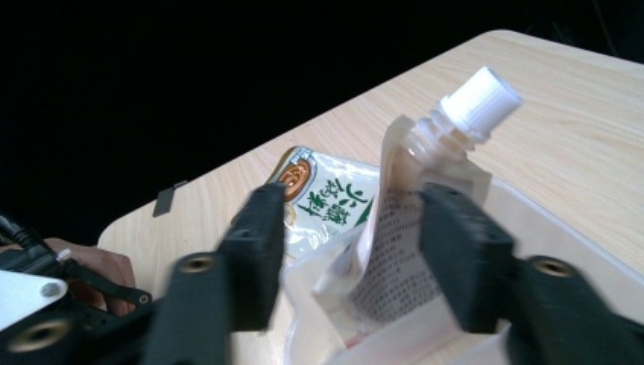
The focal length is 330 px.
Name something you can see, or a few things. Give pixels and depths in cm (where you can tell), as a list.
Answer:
- white screw cap (482, 95): 10.7 cm
- spouted pouch (413, 228)

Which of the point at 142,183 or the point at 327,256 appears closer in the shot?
the point at 327,256

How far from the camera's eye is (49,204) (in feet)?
3.146

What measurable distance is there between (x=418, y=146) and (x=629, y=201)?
0.717 ft

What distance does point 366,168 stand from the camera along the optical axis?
33.3cm

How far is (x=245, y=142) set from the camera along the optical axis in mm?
1031

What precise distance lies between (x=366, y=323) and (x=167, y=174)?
989 mm

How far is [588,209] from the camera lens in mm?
241

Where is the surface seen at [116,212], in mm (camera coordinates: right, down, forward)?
(-648, 94, 1035)

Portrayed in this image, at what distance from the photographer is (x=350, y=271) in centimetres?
14.9

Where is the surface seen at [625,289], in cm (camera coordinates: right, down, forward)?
(11.5, 4.1, 12.4)

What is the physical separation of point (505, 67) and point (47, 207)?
46.83 inches

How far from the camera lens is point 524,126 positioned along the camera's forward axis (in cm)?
31.8

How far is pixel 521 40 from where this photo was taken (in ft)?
1.396

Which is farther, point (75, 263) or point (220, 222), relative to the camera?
point (220, 222)

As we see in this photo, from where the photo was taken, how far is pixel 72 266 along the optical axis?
0.202 metres

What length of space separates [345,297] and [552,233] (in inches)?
3.81

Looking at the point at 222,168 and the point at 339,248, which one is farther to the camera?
the point at 222,168
